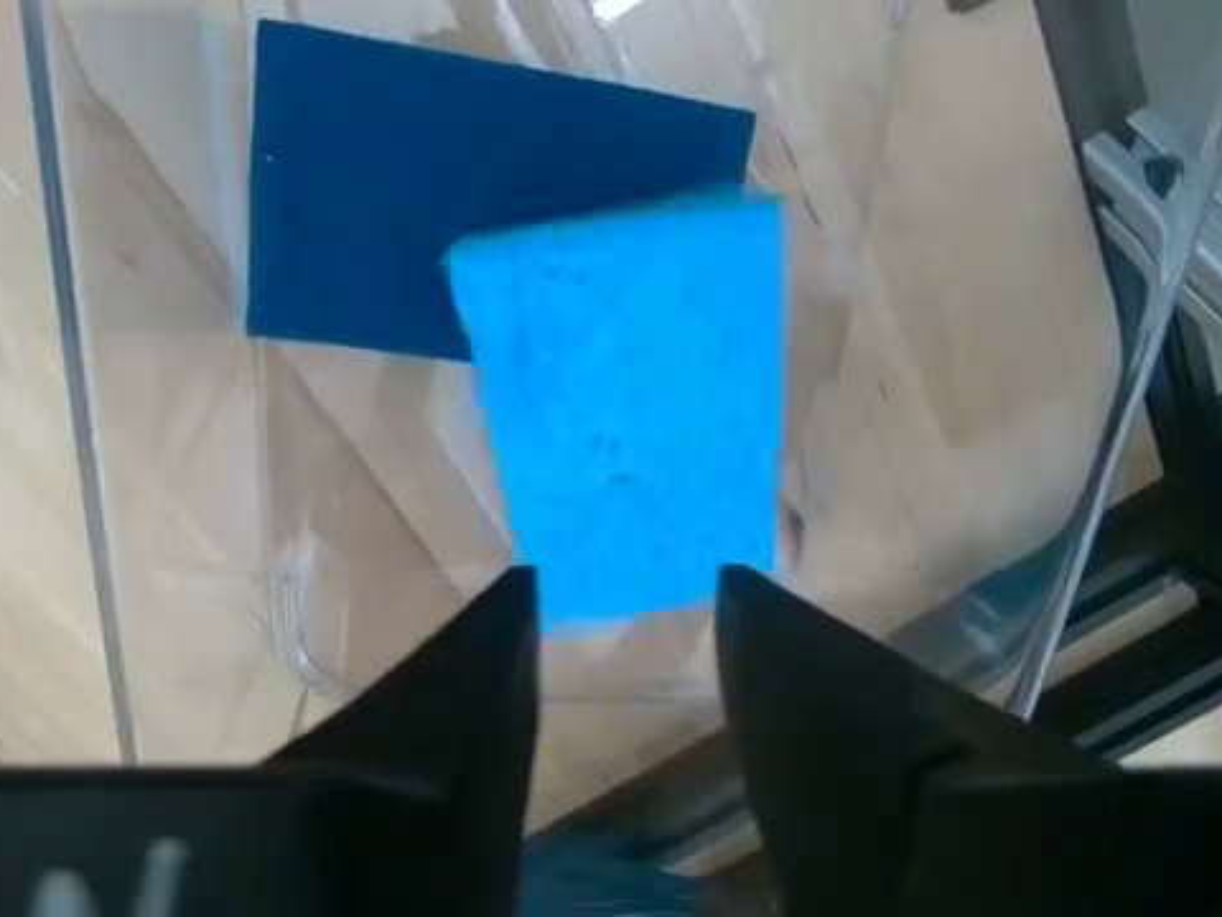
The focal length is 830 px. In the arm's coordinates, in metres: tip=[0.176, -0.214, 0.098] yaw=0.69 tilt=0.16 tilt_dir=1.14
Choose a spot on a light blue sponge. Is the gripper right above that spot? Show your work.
Light blue sponge: pixel (614, 419)
Where the gripper would land: (559, 462)
Offset right in the image ~ 0.013 m
Offset up in the image ~ 0.009 m
Image right, in the arm's axes = (cos(yaw), sin(yaw)) = (cos(0.69), sin(0.69)) = (0.771, 0.637)
Image up, in the arm's axes = (-sin(yaw), cos(yaw)) = (-0.637, 0.771)
Move = offset right * image right + offset up * image up = 0.013 * (0.771, 0.637) + 0.009 * (-0.637, 0.771) = (0.004, 0.015) m
Goal = tip + move = (0.176, -0.214) + (0.004, 0.015) = (0.180, -0.199) m
Length of the move = sqrt(0.004**2 + 0.015**2) = 0.016 m
Lined up (within 0.02 m)? 0.016 < 0.02, so yes
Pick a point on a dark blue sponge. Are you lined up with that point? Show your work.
Dark blue sponge: pixel (398, 207)
Where the gripper would land: (559, 462)
Offset right in the image ~ -0.032 m
Offset up in the image ~ 0.054 m
Image right, in the arm's axes = (cos(yaw), sin(yaw)) = (cos(0.69), sin(0.69)) = (0.771, 0.637)
Image up, in the arm's axes = (-sin(yaw), cos(yaw)) = (-0.637, 0.771)
Move = offset right * image right + offset up * image up = -0.032 * (0.771, 0.637) + 0.054 * (-0.637, 0.771) = (-0.059, 0.021) m
Goal = tip + move = (0.176, -0.214) + (-0.059, 0.021) = (0.117, -0.193) m
Length of the move = sqrt((-0.059)**2 + 0.021**2) = 0.063 m
Lined up (within 0.02 m)? 0.063 >= 0.02, so no
